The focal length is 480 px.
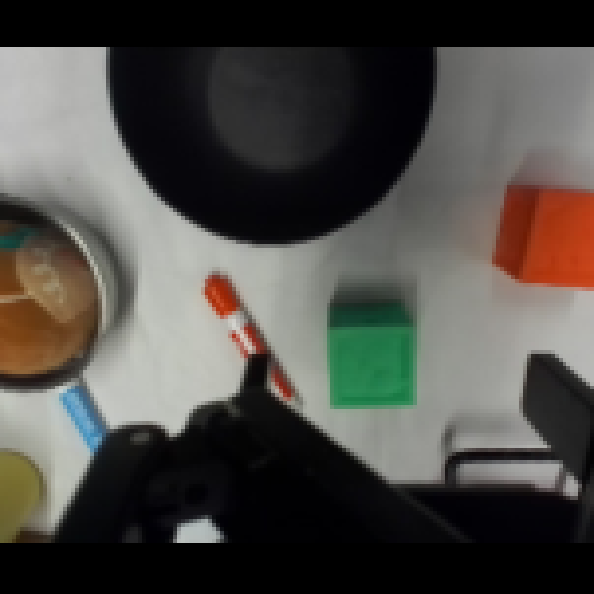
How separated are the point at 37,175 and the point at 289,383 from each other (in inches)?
9.10

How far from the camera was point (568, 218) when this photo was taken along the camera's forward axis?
0.27 metres

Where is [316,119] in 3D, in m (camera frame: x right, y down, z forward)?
(0.013, -0.116, 0.311)

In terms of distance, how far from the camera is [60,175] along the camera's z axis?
1.094 ft

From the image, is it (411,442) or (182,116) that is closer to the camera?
(182,116)

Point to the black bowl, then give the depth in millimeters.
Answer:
(273,131), 314 millimeters

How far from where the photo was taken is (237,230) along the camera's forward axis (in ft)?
0.91

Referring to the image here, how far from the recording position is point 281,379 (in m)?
0.35

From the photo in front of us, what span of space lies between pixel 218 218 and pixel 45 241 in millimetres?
108

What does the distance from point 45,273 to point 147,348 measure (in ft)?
0.34

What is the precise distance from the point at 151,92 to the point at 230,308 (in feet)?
0.47

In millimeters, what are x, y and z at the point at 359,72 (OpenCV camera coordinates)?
(40, -142, 301)

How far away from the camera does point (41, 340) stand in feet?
0.91

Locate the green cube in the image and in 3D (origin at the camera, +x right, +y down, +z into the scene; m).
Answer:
[371,348], at (0.047, 0.032, 0.295)

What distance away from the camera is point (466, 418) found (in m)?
0.36

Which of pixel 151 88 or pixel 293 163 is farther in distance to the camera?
pixel 293 163

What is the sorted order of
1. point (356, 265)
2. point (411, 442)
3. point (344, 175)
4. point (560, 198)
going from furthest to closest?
point (411, 442) > point (356, 265) > point (344, 175) > point (560, 198)

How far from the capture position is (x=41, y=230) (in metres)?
0.30

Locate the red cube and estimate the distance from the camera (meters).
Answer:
(564,234), 0.268 meters

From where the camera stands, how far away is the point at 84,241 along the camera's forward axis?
0.30 metres
